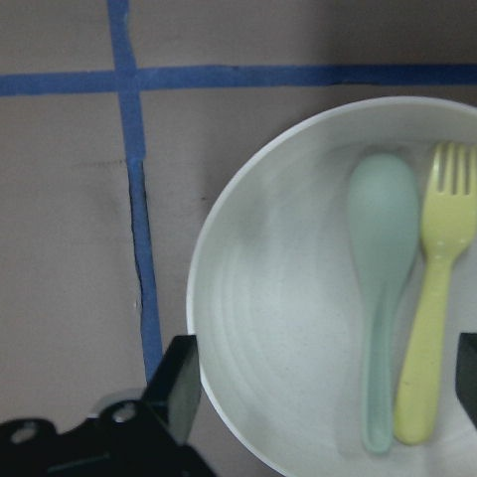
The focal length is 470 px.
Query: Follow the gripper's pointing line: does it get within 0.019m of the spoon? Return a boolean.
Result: False
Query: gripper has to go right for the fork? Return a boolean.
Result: True
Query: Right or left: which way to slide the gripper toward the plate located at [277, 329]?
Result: Left.
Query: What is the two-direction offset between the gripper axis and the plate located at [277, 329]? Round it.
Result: Left by 0.02m / down by 0.03m.
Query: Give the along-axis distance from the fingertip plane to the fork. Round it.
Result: Approximately 0.07m.
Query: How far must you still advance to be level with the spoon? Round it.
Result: Approximately 0.07m.
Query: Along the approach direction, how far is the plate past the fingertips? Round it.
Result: Approximately 0.08m.
